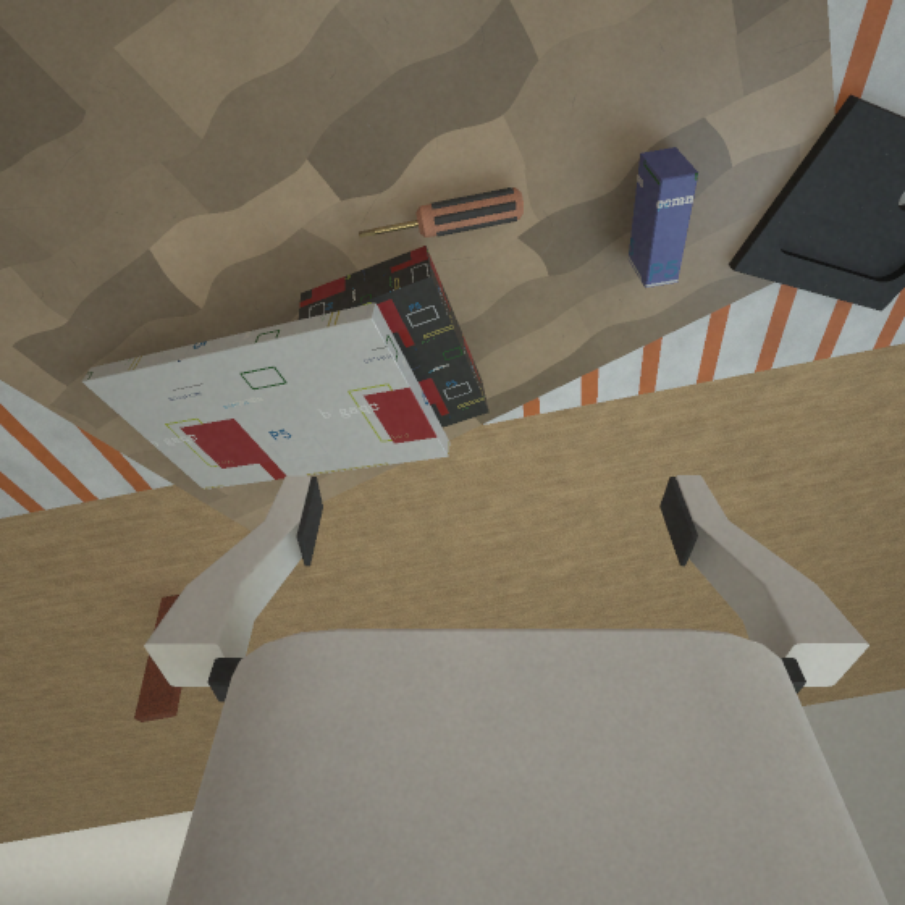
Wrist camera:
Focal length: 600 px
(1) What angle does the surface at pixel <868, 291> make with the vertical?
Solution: Around 90 deg.
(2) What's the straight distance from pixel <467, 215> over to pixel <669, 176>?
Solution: Around 11.7 centimetres.
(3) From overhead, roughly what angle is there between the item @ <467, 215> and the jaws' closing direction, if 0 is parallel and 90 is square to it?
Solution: Around 8 deg.
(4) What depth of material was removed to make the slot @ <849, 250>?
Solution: Around 0.7 centimetres.
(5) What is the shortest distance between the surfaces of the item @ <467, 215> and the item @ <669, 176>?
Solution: Around 7.5 centimetres.
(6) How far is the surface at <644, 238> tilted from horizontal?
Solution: Around 89 deg.
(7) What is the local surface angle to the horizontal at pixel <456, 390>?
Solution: Around 0 deg.
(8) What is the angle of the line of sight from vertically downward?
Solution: Around 49 deg.
